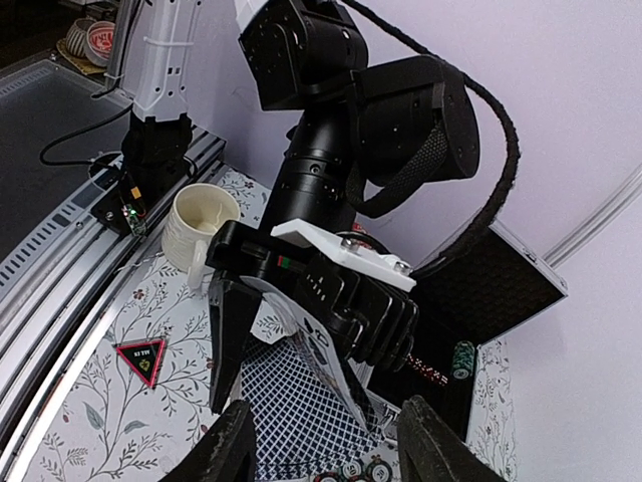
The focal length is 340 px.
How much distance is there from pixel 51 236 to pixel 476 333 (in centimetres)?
70.2

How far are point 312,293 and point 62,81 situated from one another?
790mm

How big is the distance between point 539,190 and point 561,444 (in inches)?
18.79

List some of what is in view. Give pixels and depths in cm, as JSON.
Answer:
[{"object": "open black case", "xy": [492, 300], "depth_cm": 51.3}]

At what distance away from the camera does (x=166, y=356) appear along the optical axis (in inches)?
14.03

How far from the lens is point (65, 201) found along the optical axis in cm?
40.2

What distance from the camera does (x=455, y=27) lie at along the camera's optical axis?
438mm

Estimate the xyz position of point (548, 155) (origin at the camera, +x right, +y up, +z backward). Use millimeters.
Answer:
(419, 156, -527)

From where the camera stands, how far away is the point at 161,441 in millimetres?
292

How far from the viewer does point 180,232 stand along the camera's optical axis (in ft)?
1.30

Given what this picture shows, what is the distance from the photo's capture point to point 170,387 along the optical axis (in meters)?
0.34

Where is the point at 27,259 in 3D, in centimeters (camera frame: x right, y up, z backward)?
(-37.6, -2.6, -32.3)

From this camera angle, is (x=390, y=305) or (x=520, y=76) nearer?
(x=390, y=305)

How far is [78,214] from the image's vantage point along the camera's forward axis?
0.40 meters

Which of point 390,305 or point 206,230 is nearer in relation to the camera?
point 390,305

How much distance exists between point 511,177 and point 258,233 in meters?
0.13

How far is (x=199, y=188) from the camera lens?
1.441 ft

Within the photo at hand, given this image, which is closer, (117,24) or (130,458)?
(130,458)
